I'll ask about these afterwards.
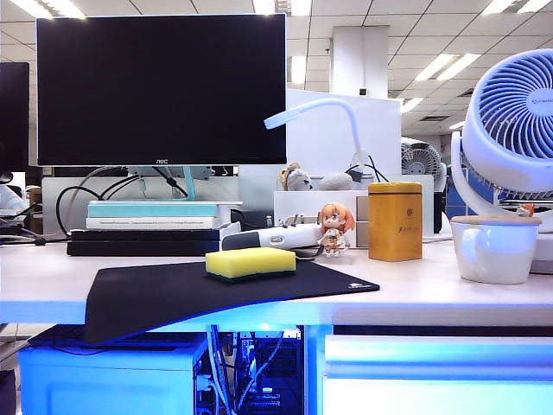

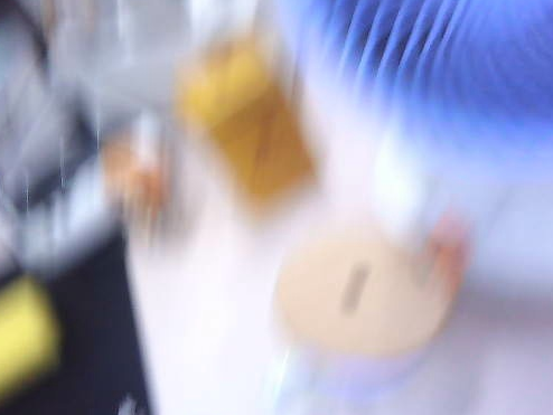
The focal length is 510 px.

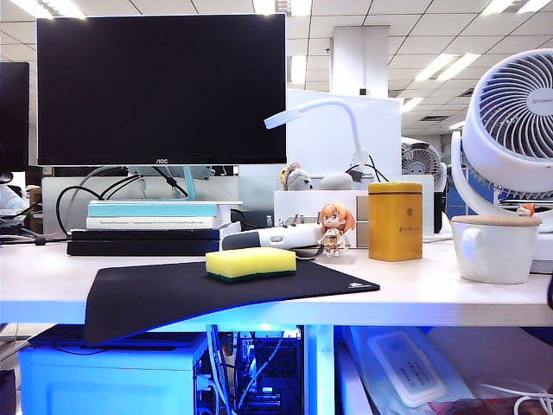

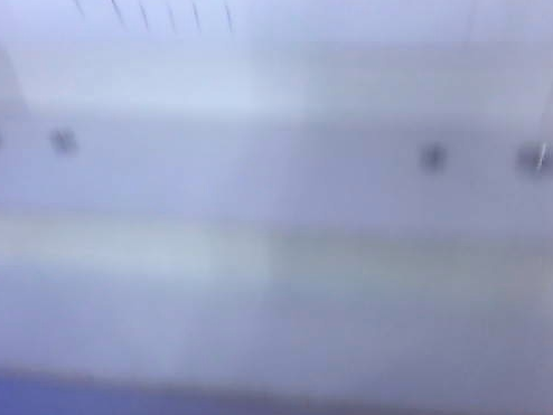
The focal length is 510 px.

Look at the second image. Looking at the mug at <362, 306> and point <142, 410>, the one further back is point <142, 410>.
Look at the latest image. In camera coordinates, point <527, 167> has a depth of 174 mm.
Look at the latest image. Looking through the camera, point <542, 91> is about 176 mm away.
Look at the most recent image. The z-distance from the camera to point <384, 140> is 186 mm.
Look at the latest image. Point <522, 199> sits 167 mm from the camera.
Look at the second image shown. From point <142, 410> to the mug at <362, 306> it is 201 mm.
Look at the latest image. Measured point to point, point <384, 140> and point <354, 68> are 27 mm apart.
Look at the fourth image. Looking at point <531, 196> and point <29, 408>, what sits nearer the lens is point <29, 408>.
